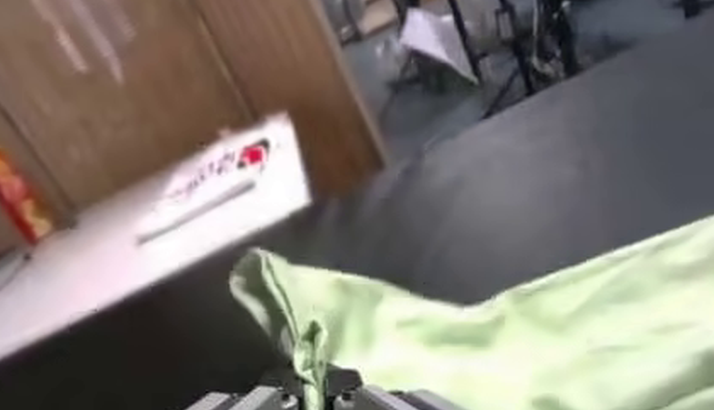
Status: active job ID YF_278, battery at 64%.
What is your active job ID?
My active job ID is YF_278.
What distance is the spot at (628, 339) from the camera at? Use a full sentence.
The distance from the camera to the spot at (628, 339) comes out to 0.29 m.
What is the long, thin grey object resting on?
It is resting on a white surface in front of the wooden panel.
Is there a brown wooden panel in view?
Yes, there is a brown wooden panel in view.
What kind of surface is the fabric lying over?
The fabric is over a dark grey or black surface.
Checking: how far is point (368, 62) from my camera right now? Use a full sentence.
From where the picture was taken, point (368, 62) is about 5.09 m away.
